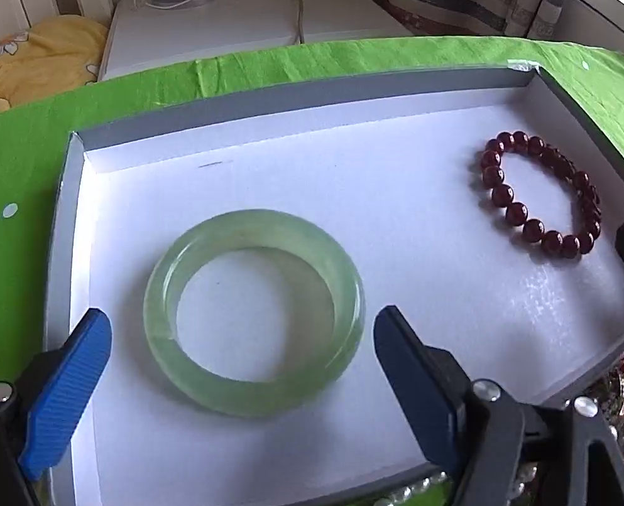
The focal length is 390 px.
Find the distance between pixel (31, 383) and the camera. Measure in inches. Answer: That's 2.7in.
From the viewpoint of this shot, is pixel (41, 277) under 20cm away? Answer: yep
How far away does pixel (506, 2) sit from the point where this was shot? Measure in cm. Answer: About 52.3cm from the camera.
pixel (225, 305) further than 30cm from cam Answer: nope
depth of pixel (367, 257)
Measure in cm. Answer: Its depth is about 16.0cm.
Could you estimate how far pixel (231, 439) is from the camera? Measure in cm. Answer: Roughly 12.0cm.
